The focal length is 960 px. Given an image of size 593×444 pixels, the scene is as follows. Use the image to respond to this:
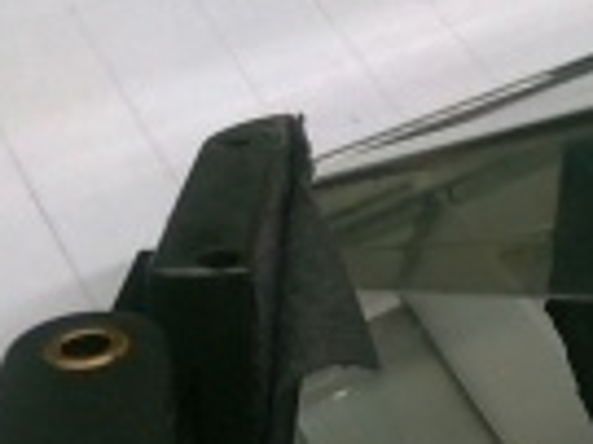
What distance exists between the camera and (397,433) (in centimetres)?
19.6

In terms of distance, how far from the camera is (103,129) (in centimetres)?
23.5

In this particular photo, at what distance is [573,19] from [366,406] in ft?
0.458

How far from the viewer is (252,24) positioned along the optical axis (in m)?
0.259

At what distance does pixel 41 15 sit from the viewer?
10.00 inches

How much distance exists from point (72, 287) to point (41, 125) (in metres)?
0.046

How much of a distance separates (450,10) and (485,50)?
1.7cm

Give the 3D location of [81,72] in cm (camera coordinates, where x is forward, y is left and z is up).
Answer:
(24.5, 5.3, 3.7)

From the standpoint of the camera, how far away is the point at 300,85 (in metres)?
0.249

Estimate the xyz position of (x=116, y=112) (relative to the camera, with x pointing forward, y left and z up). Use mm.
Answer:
(239, 43, 27)

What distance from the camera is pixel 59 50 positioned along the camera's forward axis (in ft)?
0.812

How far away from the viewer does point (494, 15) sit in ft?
0.890

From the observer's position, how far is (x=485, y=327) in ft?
0.686

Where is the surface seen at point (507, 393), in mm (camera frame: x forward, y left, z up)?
(201, -46, -37)

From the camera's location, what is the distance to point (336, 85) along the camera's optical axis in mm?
250
